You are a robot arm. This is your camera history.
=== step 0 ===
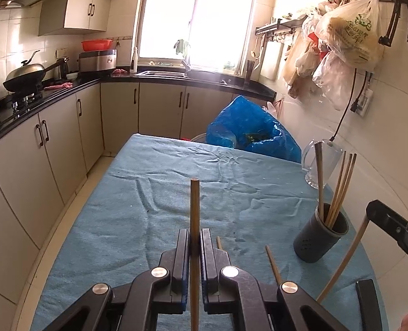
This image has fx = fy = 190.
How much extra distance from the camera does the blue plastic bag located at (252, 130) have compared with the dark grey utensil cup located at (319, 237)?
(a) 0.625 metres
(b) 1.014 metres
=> a
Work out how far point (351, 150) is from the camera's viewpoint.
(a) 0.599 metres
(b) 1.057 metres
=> a
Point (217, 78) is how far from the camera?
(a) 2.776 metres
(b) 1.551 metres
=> b
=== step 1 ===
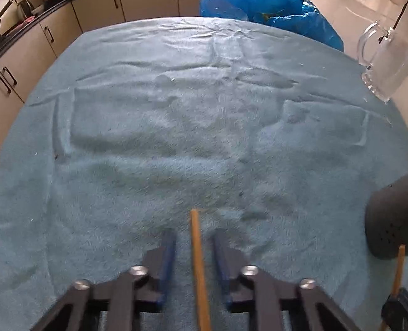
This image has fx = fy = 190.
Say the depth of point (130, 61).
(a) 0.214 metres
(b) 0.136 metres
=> a
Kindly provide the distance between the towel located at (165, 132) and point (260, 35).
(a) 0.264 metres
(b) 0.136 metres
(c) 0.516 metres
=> a
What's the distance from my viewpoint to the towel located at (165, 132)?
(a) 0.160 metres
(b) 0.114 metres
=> a
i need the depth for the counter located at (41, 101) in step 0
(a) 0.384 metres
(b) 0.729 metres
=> b
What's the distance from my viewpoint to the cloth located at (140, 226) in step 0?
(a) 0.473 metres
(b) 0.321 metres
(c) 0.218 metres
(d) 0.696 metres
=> b
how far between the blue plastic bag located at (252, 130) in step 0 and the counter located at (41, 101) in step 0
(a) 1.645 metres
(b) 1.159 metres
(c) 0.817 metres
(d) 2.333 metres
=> b
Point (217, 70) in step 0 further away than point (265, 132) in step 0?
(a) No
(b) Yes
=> b
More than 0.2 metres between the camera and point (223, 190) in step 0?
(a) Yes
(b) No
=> a
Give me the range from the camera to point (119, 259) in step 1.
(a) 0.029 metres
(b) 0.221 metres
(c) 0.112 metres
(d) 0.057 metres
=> c
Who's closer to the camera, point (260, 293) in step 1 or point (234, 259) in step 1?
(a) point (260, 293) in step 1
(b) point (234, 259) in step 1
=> a
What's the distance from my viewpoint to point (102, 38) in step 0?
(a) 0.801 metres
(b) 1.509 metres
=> b
